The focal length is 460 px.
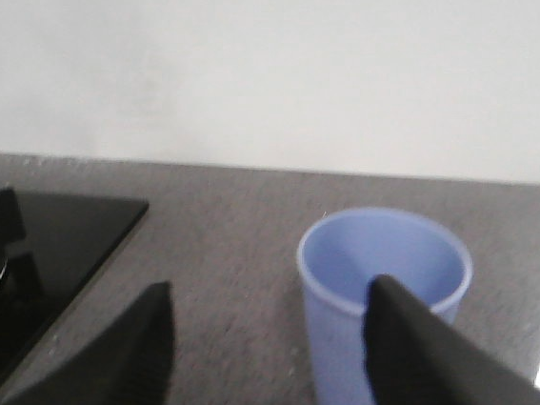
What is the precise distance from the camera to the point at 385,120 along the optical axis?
480 mm

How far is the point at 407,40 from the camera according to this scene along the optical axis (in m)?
0.43

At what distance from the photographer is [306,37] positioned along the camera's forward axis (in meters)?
0.45

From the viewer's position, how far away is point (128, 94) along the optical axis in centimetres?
52.8

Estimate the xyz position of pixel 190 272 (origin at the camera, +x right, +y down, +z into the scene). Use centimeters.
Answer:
(-6.7, 5.8, 39.1)

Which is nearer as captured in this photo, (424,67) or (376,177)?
(424,67)

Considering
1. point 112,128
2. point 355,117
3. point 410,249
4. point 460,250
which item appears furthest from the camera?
point 112,128

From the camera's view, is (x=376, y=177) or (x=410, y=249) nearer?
(x=410, y=249)

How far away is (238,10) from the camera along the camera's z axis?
17.74 inches

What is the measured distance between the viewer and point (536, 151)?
18.41 inches

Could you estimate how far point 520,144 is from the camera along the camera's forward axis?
1.530ft

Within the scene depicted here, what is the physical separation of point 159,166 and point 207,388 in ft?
1.06

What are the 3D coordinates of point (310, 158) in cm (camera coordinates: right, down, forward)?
(4.5, -4.9, 52.4)

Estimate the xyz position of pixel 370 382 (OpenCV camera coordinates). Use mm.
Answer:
(24, 43, 113)

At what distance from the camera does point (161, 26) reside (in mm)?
475

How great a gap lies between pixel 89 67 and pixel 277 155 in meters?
0.23

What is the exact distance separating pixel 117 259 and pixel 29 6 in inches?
11.81

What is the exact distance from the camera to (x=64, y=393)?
70mm

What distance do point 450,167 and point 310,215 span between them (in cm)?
16.6

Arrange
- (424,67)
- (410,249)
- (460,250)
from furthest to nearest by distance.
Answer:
(424,67) > (410,249) > (460,250)

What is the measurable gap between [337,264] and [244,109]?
28.9 centimetres

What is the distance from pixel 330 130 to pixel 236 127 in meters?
0.10

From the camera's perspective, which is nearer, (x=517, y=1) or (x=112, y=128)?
(x=517, y=1)
